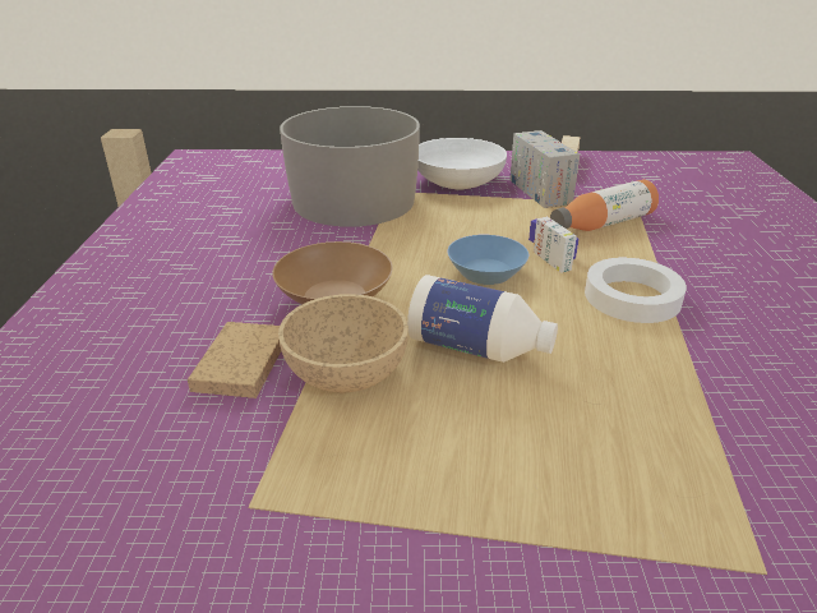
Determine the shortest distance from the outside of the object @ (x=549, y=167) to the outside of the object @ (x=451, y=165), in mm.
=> 11 mm
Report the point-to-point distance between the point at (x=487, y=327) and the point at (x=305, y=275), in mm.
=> 257 mm
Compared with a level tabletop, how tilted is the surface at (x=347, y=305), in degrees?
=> 84°
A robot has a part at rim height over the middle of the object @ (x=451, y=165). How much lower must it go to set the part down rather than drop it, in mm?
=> 47 mm
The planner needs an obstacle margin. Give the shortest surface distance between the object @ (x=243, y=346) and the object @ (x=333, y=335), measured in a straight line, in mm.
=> 19 mm
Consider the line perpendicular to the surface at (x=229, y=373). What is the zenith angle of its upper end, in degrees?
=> 0°
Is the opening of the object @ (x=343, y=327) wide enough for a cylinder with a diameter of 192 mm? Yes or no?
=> no
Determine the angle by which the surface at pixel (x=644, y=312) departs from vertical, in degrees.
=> 0°
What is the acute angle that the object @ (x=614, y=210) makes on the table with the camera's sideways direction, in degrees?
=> 29°
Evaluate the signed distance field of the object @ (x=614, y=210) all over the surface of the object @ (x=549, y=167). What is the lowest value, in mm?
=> 49 mm
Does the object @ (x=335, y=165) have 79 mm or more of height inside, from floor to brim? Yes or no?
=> yes
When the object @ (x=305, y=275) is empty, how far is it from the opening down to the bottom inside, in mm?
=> 35 mm
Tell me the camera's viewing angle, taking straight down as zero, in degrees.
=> 58°
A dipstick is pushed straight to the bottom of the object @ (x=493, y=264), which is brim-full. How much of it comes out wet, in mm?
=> 26 mm
